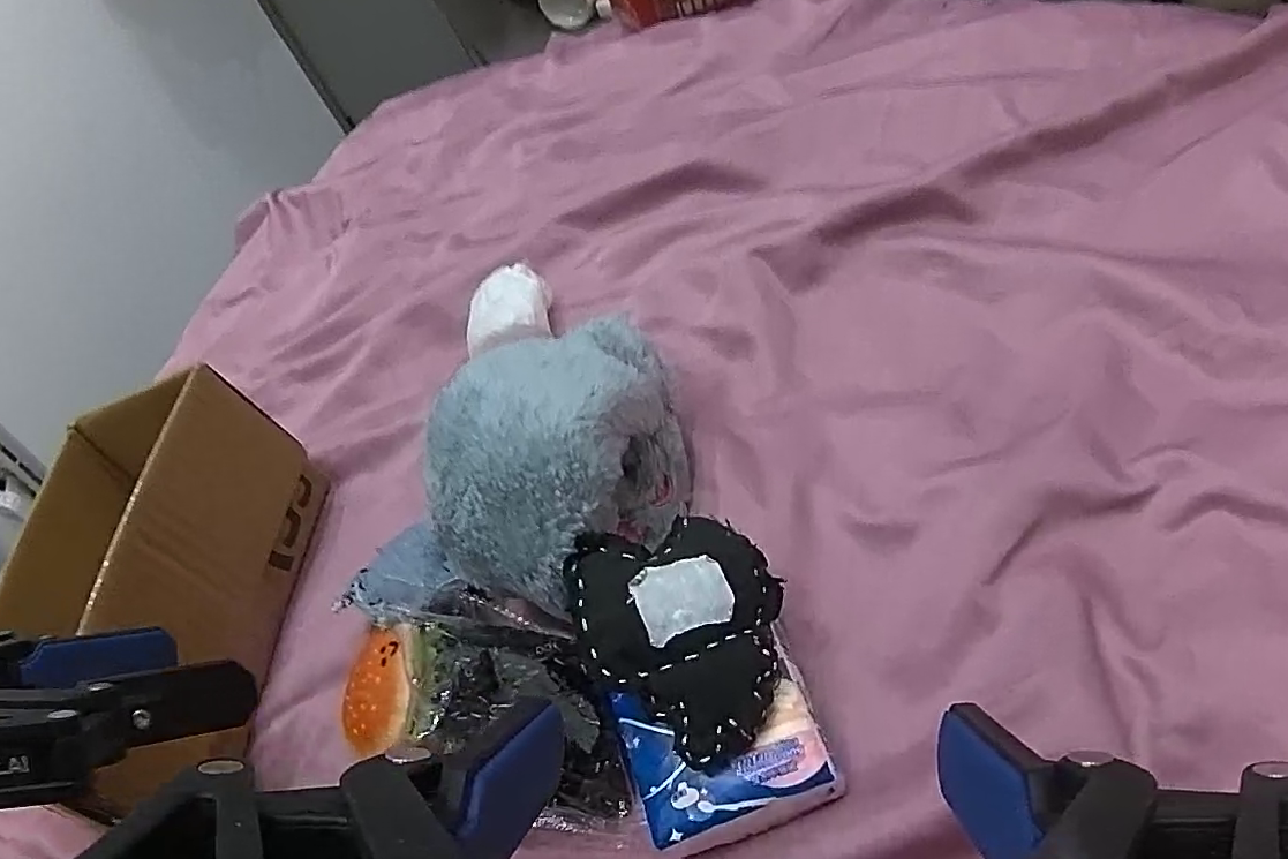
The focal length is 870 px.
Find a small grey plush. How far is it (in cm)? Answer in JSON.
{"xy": [549, 442], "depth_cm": 23.5}
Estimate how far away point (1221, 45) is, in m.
0.354
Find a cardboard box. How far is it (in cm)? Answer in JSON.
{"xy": [178, 510], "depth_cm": 30.5}
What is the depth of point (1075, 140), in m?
0.336
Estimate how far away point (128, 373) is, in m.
1.253
